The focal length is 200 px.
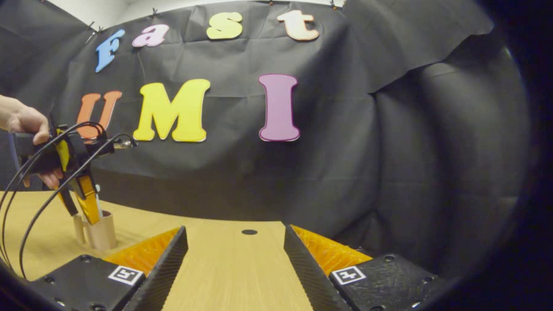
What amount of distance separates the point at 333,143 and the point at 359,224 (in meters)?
0.402

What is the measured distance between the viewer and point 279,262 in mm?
433

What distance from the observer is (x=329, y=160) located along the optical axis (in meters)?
0.765

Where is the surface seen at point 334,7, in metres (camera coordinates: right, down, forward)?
(0.436, -1.011, 0.834)

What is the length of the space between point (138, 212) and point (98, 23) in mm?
1934

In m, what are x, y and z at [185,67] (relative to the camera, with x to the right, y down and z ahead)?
(-0.439, -0.498, 0.797)

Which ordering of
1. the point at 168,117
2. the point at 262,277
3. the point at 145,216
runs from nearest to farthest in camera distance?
the point at 262,277 → the point at 145,216 → the point at 168,117

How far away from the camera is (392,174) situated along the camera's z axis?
66.1 cm

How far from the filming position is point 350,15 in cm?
77.3

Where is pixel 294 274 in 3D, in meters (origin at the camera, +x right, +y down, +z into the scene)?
(0.058, 0.310, 0.372)

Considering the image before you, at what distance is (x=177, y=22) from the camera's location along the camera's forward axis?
0.824m

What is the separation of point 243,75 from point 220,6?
0.675 m

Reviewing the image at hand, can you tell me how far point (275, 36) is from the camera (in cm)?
82.2

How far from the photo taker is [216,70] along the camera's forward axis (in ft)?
2.634

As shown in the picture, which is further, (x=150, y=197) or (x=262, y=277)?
(x=150, y=197)

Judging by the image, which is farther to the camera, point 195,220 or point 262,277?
point 195,220

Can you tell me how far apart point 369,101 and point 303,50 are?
39.7cm

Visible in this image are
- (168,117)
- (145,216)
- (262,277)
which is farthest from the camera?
(168,117)

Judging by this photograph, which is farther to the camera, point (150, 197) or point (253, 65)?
point (253, 65)

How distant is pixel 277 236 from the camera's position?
0.620 m

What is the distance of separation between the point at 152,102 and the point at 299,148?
0.726m

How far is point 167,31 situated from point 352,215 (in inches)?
58.53

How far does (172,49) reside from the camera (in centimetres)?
80.3
